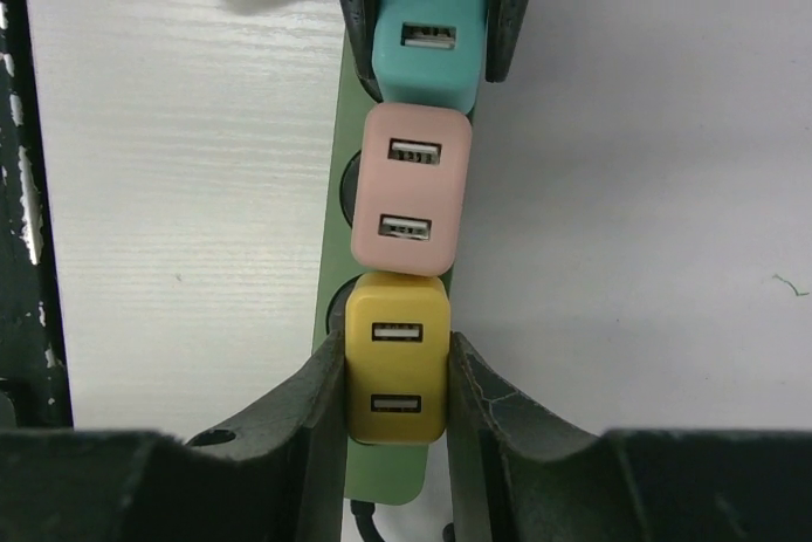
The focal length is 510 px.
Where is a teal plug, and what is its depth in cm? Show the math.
Location: (431, 32)
Edge pixels: (374, 51), (483, 57)
Size in pixels = sqrt((483 - 374)^2 + (57 - 51)^2) = 109 px
True size: about 2.5 cm
Depth = focal length * true size / size in pixels = 510 * 2.5 / 109 = 11.7 cm
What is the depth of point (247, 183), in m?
0.203
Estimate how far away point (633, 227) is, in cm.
20.4
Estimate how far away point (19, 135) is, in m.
0.200
